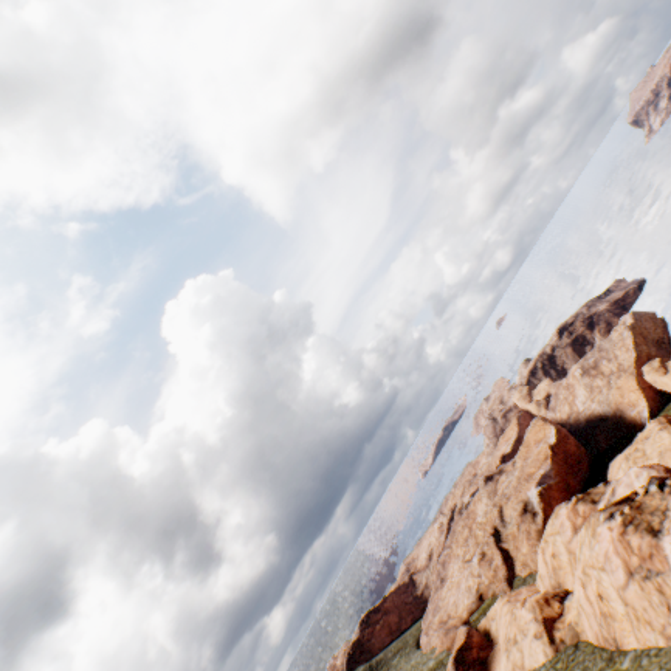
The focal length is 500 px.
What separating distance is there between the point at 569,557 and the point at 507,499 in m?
29.1

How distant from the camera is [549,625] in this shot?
4594 cm

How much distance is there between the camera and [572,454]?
79.1m

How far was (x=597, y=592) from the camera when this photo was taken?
38314 mm

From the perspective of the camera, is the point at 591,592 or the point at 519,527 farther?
the point at 519,527

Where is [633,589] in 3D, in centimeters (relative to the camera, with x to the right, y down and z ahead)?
(1877, 1575, 3550)

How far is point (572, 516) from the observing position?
170 feet

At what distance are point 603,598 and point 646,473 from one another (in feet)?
46.3

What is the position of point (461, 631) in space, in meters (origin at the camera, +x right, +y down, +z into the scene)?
(13.92, 33.03, 62.66)

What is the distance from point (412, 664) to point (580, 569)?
4528cm

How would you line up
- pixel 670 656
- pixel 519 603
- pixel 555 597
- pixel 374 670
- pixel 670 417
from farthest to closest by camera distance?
pixel 374 670
pixel 670 417
pixel 519 603
pixel 555 597
pixel 670 656

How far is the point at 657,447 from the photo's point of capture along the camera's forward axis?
185 ft

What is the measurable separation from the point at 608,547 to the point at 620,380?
2075 inches

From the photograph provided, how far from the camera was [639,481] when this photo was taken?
4738cm

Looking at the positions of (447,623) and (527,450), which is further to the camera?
(527,450)

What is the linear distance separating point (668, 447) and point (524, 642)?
2349cm

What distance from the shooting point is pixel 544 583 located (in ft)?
177

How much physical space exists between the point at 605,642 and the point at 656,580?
7.29 meters

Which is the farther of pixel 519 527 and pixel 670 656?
pixel 519 527

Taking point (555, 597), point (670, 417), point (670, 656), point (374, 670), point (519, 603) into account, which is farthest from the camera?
point (374, 670)

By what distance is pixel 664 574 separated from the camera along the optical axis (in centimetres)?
3384

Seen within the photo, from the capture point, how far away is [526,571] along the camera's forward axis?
67.6 metres

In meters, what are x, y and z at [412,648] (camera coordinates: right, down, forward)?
(10.84, 45.08, 80.51)
